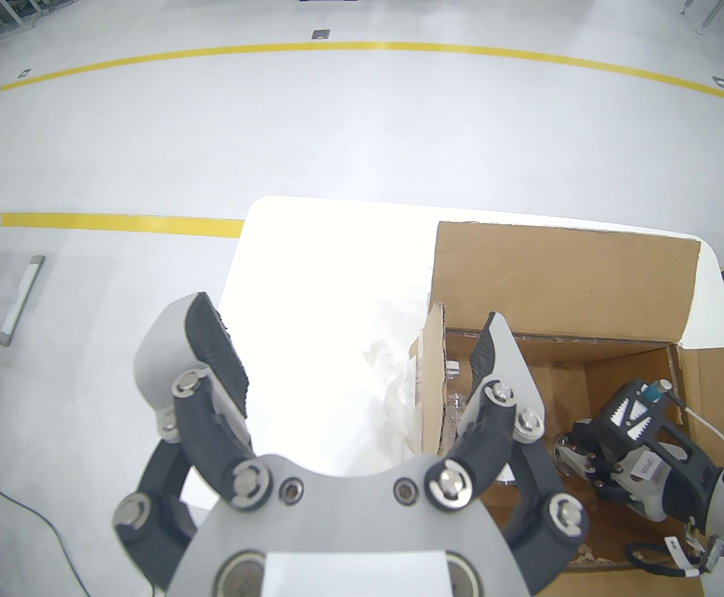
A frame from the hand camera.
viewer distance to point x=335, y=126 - 1.44 m
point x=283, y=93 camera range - 1.54 m
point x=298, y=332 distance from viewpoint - 0.49 m
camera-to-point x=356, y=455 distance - 0.42 m
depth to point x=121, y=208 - 1.35 m
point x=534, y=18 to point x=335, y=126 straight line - 1.73 m
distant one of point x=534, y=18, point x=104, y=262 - point x=534, y=18
